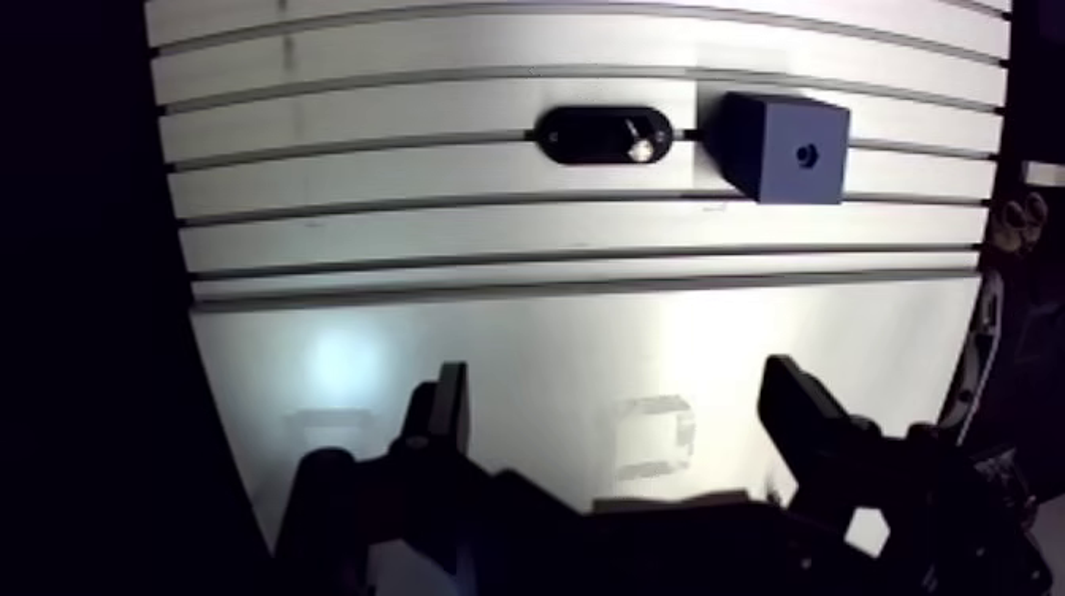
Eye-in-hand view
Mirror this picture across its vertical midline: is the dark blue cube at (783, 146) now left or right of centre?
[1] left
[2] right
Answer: [1] left
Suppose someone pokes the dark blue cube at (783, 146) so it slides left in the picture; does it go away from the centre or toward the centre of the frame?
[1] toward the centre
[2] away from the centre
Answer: [1] toward the centre
